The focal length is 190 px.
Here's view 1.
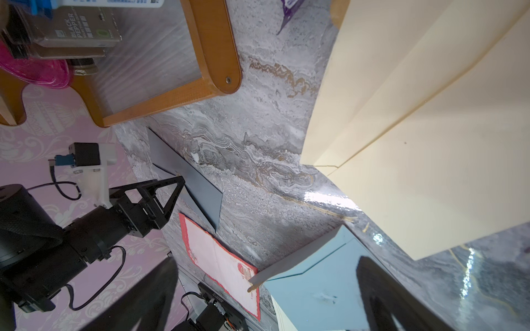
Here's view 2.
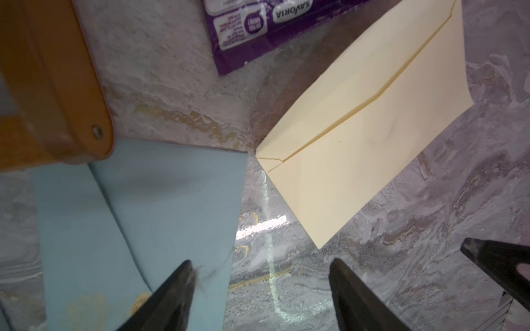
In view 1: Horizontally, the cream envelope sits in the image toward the right.
